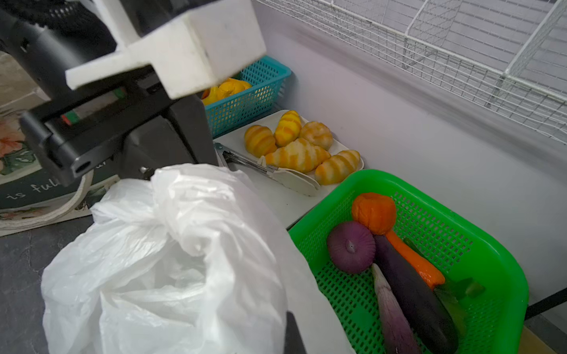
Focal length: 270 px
[request] Find the depth of point (295, 62). Tell me briefly.
[reply] Approximately 68.1 cm.
[request] Ranking point (244, 100) and point (549, 215) by distance from the camera, which comes out farther? Tell me briefly.
[reply] Point (244, 100), by depth.
[request] Checking: how far is point (458, 252) from my camera right now? Tell me briefly.
[reply] The depth is 42.6 cm.
[request] camera to point (104, 320) longer than camera to point (481, 131)?
[reply] nope
[request] I'd like the distance from the camera to point (36, 50). Tell me briefly.
[reply] Its depth is about 13.4 cm.
